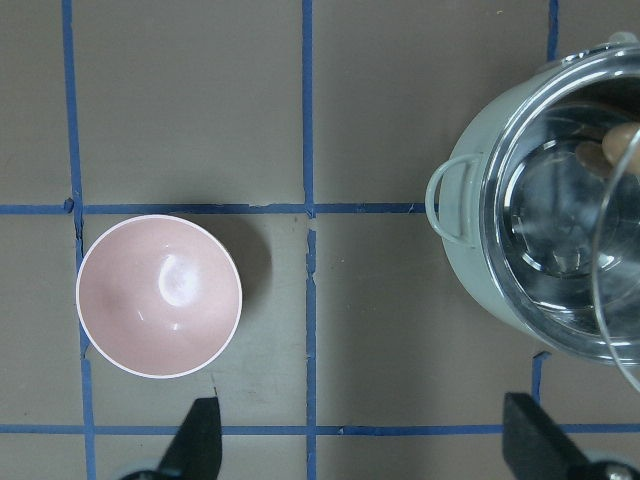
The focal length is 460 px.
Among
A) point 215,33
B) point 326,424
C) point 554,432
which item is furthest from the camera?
point 326,424

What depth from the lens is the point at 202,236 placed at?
1.411 ft

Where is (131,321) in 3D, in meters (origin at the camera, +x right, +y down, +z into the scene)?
(-0.193, 0.083, 0.463)

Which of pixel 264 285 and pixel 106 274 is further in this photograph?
pixel 264 285

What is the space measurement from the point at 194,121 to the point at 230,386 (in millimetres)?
280

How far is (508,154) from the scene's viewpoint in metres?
0.343

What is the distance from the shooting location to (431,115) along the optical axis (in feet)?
1.536

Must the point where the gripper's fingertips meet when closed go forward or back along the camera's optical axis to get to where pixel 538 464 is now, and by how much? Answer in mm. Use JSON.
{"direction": "back", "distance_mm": 38}

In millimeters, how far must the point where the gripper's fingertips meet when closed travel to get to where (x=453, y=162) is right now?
245

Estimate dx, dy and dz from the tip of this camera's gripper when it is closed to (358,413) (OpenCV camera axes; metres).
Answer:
(0.025, 0.129, 0.337)

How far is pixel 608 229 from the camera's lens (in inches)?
17.33

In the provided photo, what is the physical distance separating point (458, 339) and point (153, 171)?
363 mm

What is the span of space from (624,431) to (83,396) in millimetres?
586

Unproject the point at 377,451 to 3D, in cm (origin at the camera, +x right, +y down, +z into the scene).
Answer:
(5.7, 23.0, 50.1)

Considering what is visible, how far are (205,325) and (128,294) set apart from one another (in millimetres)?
83

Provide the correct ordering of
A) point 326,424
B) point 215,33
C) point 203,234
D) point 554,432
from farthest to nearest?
point 326,424 > point 215,33 > point 203,234 > point 554,432

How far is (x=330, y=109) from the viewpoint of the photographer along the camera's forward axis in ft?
1.536

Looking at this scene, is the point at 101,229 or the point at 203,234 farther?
the point at 101,229

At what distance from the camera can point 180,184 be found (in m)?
0.476

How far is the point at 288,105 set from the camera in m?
0.468

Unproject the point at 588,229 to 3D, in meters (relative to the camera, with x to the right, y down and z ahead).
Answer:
(0.251, -0.009, 0.440)

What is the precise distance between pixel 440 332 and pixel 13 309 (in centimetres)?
45.3

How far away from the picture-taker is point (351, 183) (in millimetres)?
475

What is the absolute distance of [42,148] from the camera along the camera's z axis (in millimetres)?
473

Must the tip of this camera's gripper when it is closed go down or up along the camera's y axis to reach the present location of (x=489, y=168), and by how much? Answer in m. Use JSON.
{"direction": "up", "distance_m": 0.110}

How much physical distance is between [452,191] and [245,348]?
0.270 meters
